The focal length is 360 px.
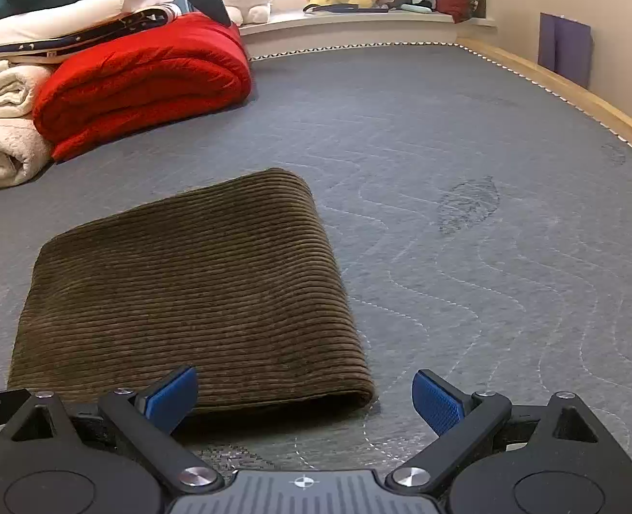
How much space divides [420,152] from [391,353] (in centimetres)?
37.7

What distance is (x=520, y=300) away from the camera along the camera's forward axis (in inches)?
12.24

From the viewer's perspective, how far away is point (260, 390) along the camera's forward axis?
23.8 cm

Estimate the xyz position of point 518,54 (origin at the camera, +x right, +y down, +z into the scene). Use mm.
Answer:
(876, -907, 1234)

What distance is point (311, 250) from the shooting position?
1.073ft

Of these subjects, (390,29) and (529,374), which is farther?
(390,29)

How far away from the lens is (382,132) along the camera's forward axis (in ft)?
2.045

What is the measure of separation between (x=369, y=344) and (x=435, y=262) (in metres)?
0.124

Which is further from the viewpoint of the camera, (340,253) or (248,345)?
(340,253)

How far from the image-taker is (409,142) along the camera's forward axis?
586 mm

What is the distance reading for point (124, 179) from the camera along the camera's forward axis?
2.102 feet

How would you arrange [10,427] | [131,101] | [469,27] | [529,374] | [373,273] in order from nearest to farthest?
1. [10,427]
2. [529,374]
3. [373,273]
4. [131,101]
5. [469,27]

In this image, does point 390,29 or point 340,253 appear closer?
point 340,253

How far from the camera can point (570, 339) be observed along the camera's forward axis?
0.268 metres

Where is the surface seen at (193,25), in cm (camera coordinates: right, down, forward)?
(-31.8, -62.6, 78.9)

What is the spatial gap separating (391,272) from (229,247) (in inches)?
6.31

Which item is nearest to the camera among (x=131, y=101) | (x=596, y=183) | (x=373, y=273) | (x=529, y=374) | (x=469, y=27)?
(x=529, y=374)

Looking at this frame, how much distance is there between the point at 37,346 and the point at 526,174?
26.08 inches

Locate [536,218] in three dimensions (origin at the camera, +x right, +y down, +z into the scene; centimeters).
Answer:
(28.2, -5.6, 40.4)

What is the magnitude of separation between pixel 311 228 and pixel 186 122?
65.5 cm

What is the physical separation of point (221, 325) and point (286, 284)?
6.4 cm

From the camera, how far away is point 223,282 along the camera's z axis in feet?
1.020

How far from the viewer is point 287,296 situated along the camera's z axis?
0.953 ft
